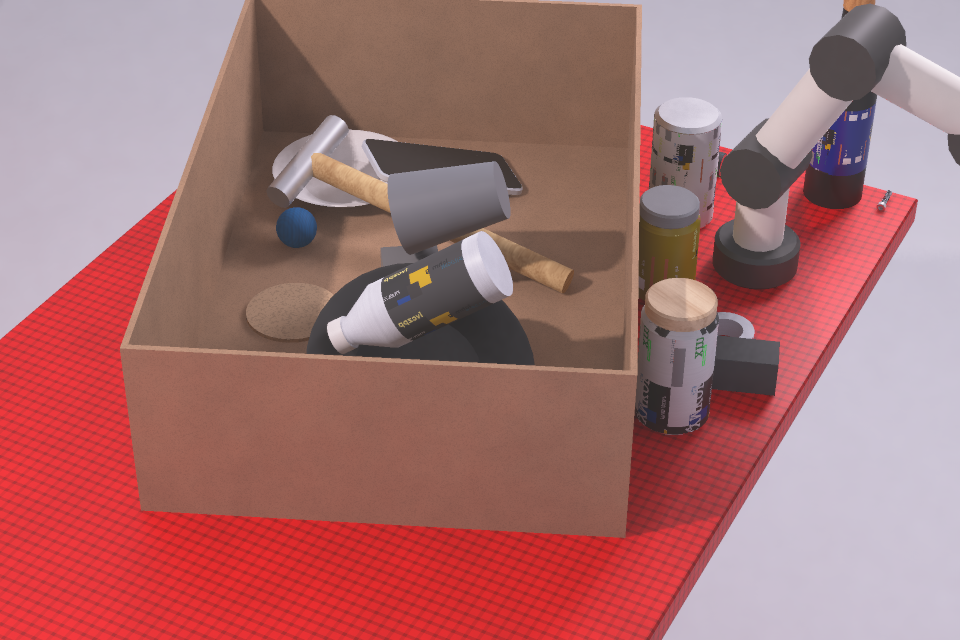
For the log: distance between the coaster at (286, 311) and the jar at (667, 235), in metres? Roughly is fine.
0.4 m.
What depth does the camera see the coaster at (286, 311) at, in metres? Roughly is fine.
1.8 m.
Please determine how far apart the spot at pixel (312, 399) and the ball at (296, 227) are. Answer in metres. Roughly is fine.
0.4 m.
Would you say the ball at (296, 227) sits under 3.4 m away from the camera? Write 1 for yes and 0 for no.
1
